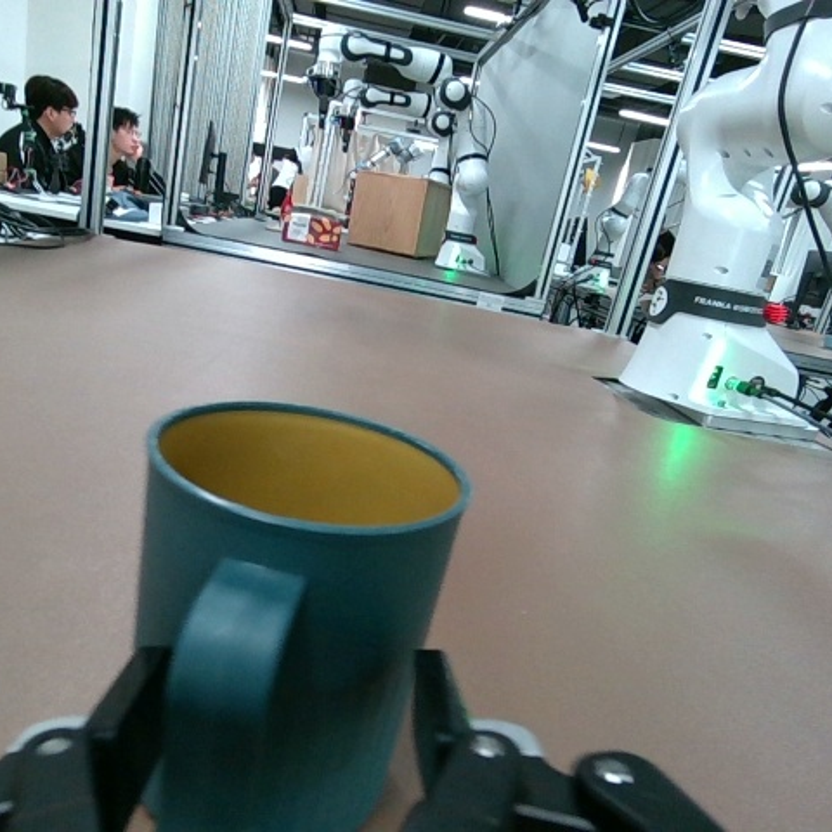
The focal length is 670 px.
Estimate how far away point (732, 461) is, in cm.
61.3
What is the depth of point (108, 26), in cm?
129.8
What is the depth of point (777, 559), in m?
0.408
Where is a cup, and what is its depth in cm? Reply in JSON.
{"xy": [299, 529], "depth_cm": 12.5}
